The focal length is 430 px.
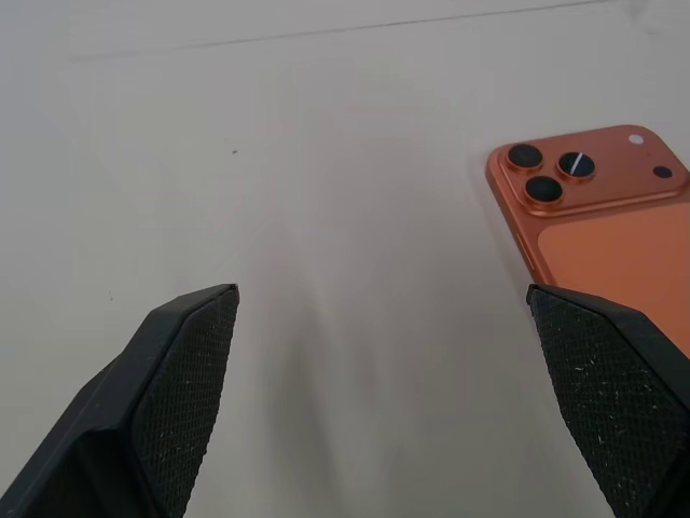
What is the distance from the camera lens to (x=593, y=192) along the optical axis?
0.17m

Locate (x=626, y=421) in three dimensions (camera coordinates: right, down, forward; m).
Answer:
(0.045, 0.026, 0.067)

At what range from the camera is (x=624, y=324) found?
7.2cm

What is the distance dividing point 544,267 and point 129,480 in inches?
5.91

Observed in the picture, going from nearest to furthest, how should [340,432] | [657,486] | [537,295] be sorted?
[657,486], [537,295], [340,432]

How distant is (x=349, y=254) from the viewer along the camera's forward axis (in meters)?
0.17

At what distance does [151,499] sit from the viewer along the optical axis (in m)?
0.06

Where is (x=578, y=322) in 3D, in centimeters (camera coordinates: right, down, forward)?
(4.5, 1.2, 8.1)

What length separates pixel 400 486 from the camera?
0.414ft

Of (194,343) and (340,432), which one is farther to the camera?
(340,432)

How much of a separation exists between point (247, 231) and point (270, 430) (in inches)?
3.13

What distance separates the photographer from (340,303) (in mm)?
160

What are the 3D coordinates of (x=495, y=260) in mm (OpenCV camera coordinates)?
(60, 0, 170)

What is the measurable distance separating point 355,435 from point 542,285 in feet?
0.25

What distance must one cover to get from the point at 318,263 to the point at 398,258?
0.03 m

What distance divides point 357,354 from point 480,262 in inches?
2.47

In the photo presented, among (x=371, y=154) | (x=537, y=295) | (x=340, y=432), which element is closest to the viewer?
(x=537, y=295)

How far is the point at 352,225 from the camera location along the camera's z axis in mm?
178

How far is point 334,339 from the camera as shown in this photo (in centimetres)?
15.2

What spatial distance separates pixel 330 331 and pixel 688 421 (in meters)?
0.11

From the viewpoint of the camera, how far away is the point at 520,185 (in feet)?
0.58

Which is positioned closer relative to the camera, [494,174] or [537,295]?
[537,295]

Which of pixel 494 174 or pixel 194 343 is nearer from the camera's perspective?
pixel 194 343
